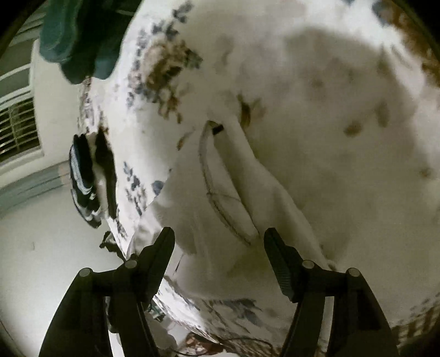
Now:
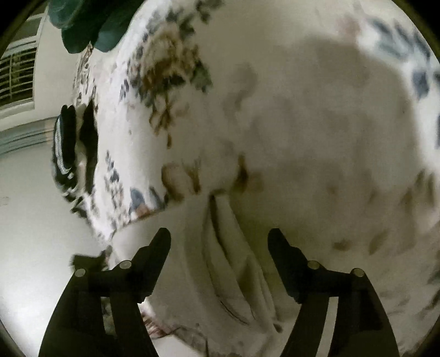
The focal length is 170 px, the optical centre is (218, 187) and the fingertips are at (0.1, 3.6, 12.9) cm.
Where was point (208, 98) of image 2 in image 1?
[202, 70]
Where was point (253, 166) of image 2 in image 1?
[251, 96]
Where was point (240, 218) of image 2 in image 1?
[252, 144]
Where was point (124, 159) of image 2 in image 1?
[142, 158]
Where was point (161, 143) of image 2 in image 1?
[172, 124]
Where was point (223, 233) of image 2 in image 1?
[237, 172]
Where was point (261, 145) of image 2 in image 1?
[251, 80]
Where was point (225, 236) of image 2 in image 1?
[240, 174]
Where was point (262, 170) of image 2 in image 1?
[258, 96]
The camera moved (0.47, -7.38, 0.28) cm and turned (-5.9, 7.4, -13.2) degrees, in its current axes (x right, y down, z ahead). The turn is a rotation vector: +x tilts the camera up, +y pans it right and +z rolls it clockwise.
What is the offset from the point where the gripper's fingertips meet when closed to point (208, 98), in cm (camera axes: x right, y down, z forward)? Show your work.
Match in image 1: (202, 70)
Lens distortion: too large to triangulate
Depth ≈ 14.4 cm
Right of the camera ≈ -0.9 cm
Down from the camera ≈ -8.3 cm
From the fingertips = (right, down, depth) - fingertips = (-0.9, -8.3, 14.4) - (0.1, 3.6, 12.9) = (-1.0, -11.9, 1.5) cm
Would closing now pinch that exact spot? no
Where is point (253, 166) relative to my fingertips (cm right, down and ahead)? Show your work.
Match in image 1: (251, 96)
Lens distortion: too large to triangulate
Depth ≈ 13.2 cm
Right of the camera = (x - centre x) × depth / focal length = (253 - 218) × 13.2 / 170 = 2.7 cm
Down from the camera = (y - centre y) × depth / focal length = (166 - 187) × 13.2 / 170 = -1.6 cm
From the fingertips = (right, down, depth) - fingertips = (2.7, -1.6, 13.2) - (0.1, 3.6, 12.9) = (2.6, -5.2, 0.3) cm
Would closing now pinch that exact spot? no
